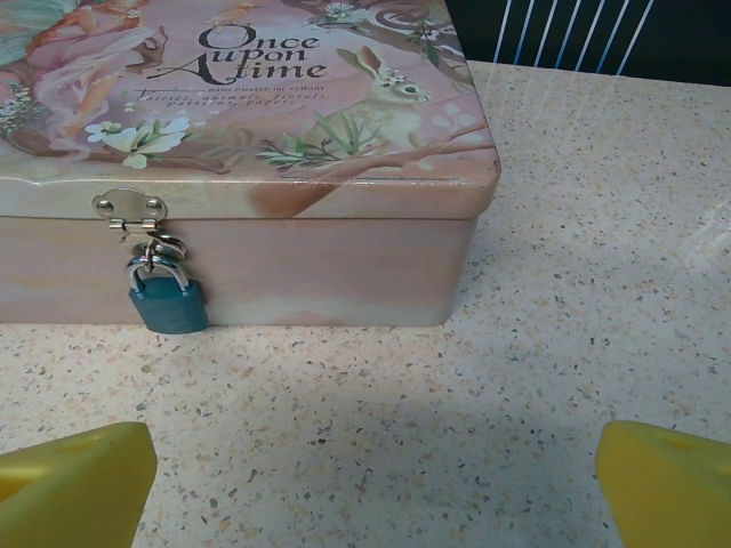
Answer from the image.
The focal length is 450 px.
How far ahead of the fingertips, along the approach axis, is the pink illustrated tin near [295, 147]? Reply in plain English.
Answer: About 8.7 cm, forward only.
teleop check: sideways distance from claw to the pink illustrated tin near [295, 147]? Reply in plain English.
Answer: For the pink illustrated tin near [295, 147]: 2.6 cm left.
In this picture, the padlock near [168, 303] is left of the gripper or right? Reply in plain English.
Answer: Going by the photo, left.
Give me the range from the camera to the padlock near [168, 303]. Reply in plain English.
Answer: Roughly 17.1 cm from the viewpoint.
